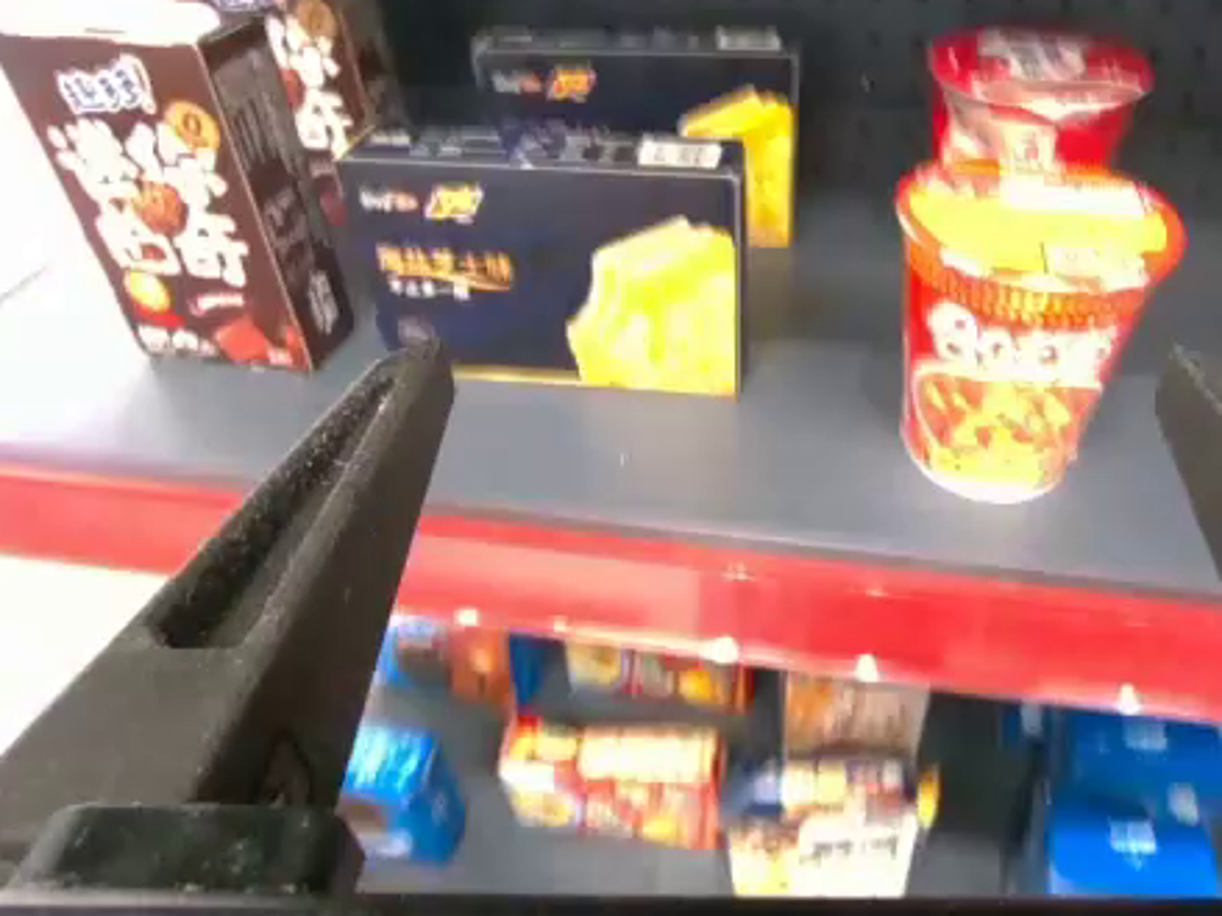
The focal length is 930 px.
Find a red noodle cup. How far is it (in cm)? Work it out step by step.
Pixel: (1045, 90)
Edge pixels: (939, 98), (1139, 98)
Apparent size = 1139 − 939 = 200 px
Actual size ≈ 8.4 cm
Depth = focal length × actual size ÷ apparent size = 930 × 8.4 ÷ 200 = 39.1 cm
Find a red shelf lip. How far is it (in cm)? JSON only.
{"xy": [1020, 638], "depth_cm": 33.1}
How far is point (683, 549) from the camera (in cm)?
34.1
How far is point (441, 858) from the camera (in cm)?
66.5
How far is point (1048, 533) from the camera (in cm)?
34.4
